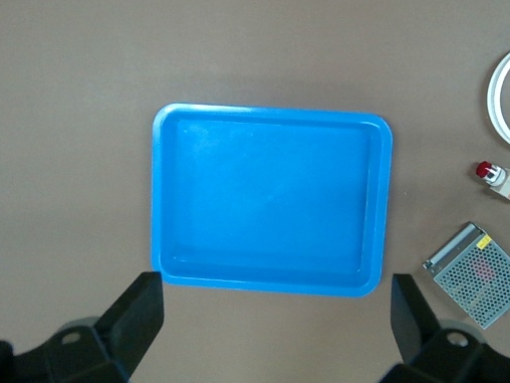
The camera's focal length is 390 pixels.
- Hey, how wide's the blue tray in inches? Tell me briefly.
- Probably around 13 in.
